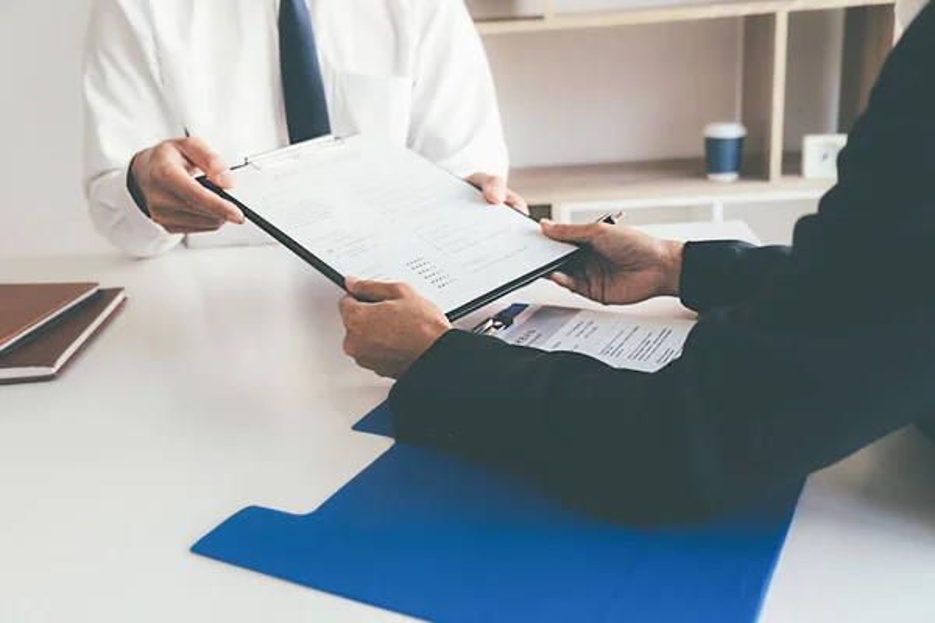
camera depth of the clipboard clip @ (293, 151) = 1.32 m
